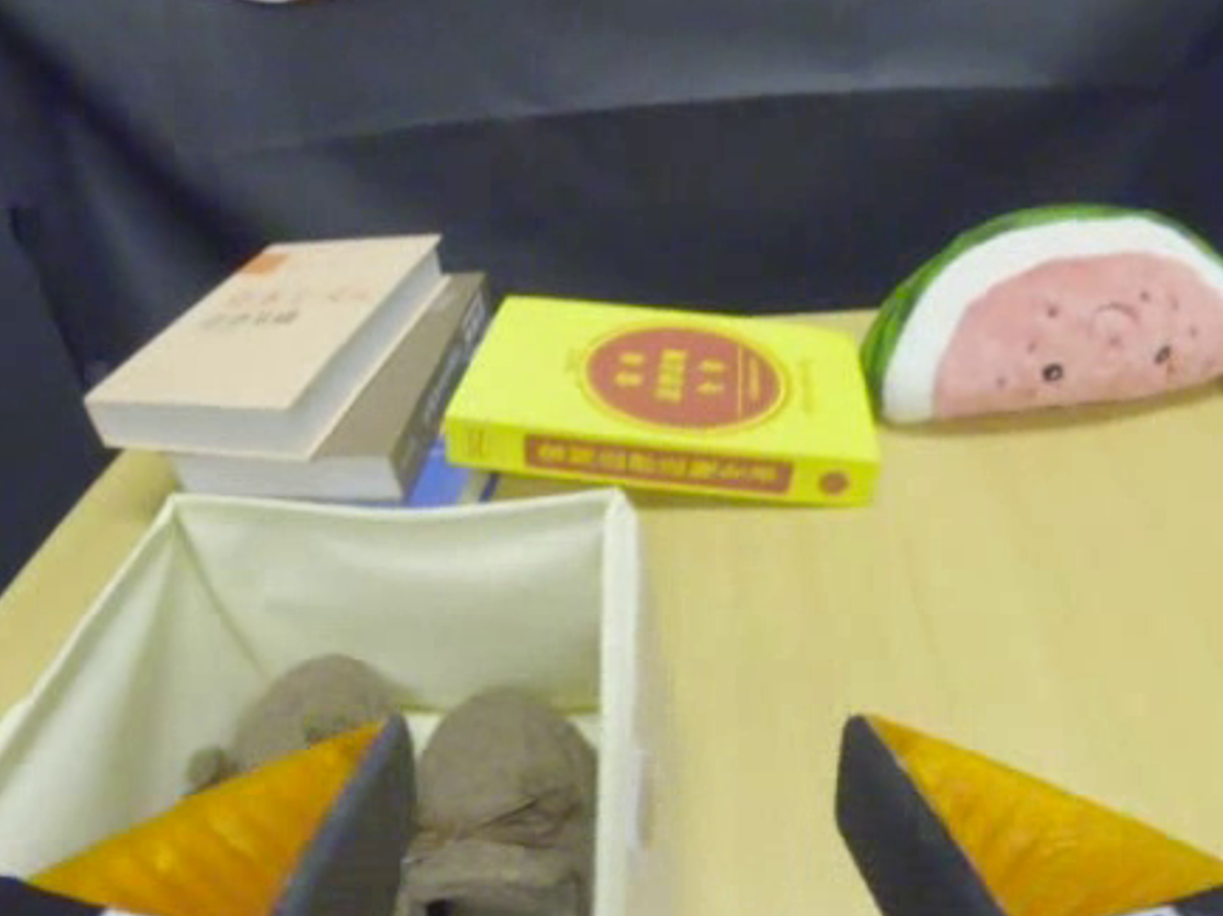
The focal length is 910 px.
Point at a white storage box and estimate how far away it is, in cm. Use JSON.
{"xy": [480, 593], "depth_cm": 32.2}
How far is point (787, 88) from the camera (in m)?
0.822
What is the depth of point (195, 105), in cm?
83.4
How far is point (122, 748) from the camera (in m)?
0.259
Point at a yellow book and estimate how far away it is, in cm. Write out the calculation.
Location: (618, 395)
Edge pixels: (462, 379), (871, 421)
Apparent size = √((871 - 462)² + (421 - 379)²) = 411 px
Physical size ≈ 26.5 cm
Depth = focal length × physical size / apparent size = 910 × 26.5 / 411 = 58.7 cm
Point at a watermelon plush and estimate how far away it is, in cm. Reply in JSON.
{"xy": [1083, 311], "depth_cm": 57.3}
